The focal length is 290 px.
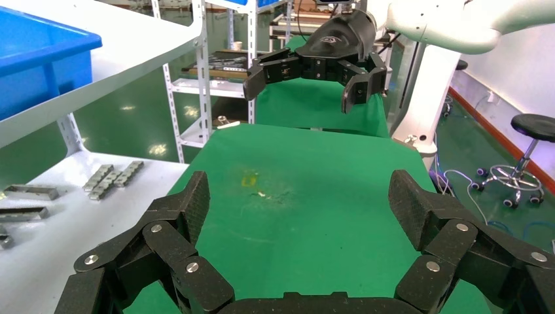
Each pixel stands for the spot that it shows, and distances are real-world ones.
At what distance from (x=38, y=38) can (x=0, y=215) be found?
0.403 m

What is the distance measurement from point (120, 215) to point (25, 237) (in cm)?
15.9

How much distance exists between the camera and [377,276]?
0.443 m

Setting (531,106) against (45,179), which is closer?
(45,179)

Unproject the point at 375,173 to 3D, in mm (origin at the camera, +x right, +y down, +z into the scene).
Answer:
(224, 30, 656)

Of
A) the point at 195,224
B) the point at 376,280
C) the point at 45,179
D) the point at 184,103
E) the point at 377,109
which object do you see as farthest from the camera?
the point at 184,103

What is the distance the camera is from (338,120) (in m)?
1.197

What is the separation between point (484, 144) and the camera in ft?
7.554

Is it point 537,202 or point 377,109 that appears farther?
point 537,202

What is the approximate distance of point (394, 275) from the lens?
44.4 cm

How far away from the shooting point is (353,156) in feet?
2.338

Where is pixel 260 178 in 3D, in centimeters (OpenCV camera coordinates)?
(-4.0, 3.9, 62.5)

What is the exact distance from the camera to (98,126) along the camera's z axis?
2279mm

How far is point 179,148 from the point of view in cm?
141.6

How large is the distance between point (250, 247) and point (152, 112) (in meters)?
2.351

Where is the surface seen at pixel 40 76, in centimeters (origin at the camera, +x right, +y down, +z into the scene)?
(-23.8, -8.4, 28.2)

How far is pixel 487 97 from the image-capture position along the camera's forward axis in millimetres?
2461

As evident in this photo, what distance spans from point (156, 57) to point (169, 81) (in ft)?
2.814

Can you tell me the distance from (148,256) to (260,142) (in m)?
0.652

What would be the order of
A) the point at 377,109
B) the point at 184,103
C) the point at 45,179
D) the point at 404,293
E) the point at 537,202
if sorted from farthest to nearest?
the point at 184,103
the point at 537,202
the point at 377,109
the point at 45,179
the point at 404,293

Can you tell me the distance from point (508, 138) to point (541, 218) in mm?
813

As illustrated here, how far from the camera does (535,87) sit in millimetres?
2030

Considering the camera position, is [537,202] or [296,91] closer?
[296,91]
